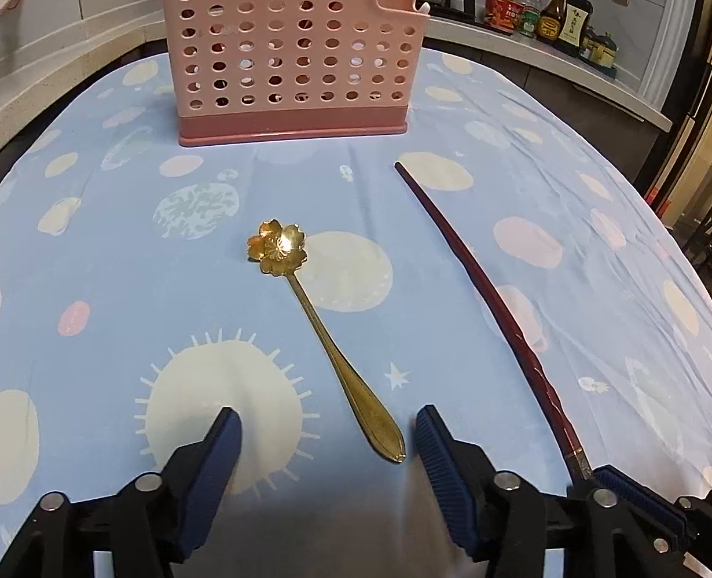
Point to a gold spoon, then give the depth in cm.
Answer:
[319, 336], 14.3 cm

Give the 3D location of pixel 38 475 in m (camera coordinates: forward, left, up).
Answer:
(0.082, 0.124, -0.071)

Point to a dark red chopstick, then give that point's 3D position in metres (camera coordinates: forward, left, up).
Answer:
(487, 301), at (0.167, -0.065, -0.005)

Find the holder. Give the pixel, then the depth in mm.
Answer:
(291, 46), 194 mm

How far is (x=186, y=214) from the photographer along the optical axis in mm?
179

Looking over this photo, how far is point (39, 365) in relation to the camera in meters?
0.111

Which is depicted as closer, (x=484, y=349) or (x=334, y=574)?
(x=334, y=574)

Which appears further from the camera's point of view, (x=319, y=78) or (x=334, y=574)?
(x=319, y=78)

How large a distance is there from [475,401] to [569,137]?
406mm

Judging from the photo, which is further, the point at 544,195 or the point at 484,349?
the point at 544,195

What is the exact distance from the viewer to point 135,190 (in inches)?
7.48

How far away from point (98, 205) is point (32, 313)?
8.4cm

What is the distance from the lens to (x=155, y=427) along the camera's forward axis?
108 millimetres

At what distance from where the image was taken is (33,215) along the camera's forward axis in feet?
0.550

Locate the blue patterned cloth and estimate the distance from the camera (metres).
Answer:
(94, 243), 0.158 metres

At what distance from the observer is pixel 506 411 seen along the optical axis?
13.1 cm

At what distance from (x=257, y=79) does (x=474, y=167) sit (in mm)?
169

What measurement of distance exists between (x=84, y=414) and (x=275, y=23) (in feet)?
0.789

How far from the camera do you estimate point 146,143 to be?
0.228m

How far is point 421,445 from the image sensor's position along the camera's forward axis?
11.3 centimetres

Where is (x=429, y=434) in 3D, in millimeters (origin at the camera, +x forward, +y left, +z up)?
(106, -24, -46)
